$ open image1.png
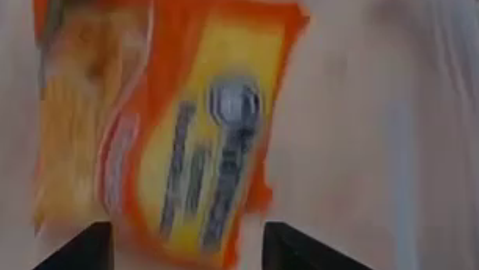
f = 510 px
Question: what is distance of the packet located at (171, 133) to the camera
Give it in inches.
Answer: I'd say 8.2 in.

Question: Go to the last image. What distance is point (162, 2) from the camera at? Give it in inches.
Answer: Estimated at 8.1 in.

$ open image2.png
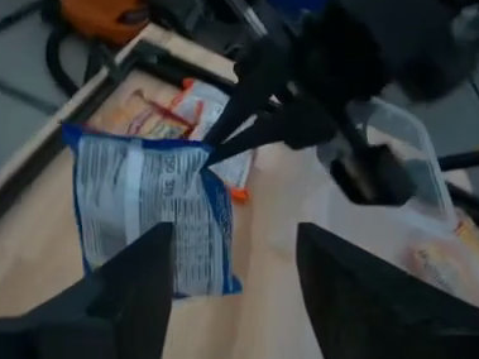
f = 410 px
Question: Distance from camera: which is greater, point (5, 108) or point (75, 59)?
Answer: Point (75, 59) is the more distant one.

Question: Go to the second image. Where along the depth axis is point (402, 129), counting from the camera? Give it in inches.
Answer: Close to 25.5 in.

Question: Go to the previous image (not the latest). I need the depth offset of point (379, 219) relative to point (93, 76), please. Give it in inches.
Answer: My estimate is 4.2 in.

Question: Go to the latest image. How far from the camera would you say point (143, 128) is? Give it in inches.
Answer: Roughly 21.6 in.

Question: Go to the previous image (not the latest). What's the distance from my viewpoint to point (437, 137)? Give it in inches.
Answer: Maybe 14.0 in.

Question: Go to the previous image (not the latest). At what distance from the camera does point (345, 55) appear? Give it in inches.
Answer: Estimated at 15.1 in.

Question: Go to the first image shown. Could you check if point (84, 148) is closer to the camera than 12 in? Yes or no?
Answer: Yes.

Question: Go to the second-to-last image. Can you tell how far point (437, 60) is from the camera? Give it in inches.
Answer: Estimated at 15.5 in.

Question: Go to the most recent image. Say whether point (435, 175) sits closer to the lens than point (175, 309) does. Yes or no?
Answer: No.

